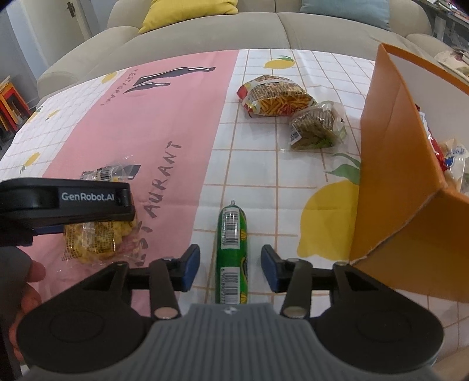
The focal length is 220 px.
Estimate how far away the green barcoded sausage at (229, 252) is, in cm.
13.5
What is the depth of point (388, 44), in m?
0.147
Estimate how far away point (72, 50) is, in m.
0.661
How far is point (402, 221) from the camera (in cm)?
8.1
